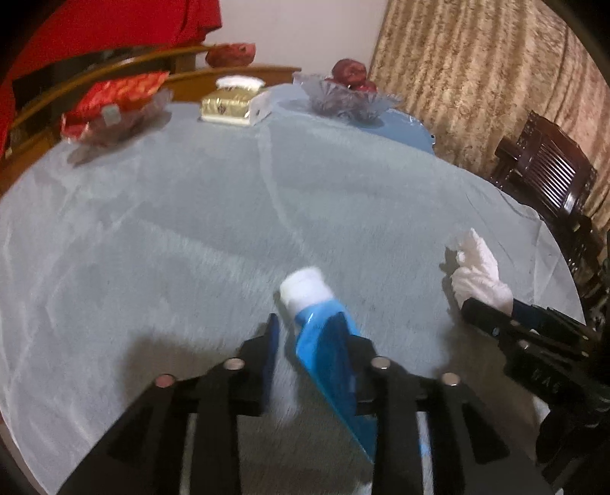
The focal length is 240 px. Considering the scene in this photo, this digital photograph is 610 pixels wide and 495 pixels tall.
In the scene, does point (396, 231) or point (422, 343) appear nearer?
point (422, 343)

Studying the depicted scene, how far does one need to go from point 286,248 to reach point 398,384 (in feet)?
0.417

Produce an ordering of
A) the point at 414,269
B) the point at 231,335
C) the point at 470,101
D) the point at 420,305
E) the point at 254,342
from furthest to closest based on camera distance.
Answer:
the point at 470,101
the point at 414,269
the point at 420,305
the point at 231,335
the point at 254,342

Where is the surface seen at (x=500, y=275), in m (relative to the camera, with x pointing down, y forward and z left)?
(0.018, 0.190, -0.216)

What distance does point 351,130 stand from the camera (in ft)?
1.136

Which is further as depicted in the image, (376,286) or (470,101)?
(470,101)

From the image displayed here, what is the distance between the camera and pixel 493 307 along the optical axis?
120mm

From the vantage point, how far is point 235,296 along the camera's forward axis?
14.2 cm

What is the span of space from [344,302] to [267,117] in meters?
0.373

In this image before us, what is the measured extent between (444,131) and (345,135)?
1881mm

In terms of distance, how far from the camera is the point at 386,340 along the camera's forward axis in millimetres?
136

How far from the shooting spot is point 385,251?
186mm

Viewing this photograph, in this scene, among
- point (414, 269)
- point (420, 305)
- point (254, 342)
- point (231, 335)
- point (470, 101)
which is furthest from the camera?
point (470, 101)

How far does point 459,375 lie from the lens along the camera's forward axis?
0.120 m

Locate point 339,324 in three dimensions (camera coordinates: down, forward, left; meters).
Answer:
(0.033, 0.114, -0.017)

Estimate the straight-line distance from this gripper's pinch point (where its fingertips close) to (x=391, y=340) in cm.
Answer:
5.8

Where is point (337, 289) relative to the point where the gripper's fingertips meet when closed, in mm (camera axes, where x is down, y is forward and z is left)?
(-14, 25, -22)

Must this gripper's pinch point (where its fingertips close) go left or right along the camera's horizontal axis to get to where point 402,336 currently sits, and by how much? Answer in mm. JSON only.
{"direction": "right", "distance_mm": 64}

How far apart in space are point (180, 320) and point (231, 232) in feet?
0.262

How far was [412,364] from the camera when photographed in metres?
0.126

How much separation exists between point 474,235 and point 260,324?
19.1 centimetres

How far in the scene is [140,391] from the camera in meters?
0.090

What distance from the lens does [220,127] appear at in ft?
1.077

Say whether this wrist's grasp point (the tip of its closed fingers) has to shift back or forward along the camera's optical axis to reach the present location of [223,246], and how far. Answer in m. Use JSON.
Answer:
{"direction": "forward", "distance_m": 0.036}

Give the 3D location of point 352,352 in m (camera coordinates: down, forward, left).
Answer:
(0.038, 0.087, -0.019)

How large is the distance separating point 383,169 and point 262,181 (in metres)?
0.169

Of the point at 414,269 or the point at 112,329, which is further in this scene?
the point at 414,269
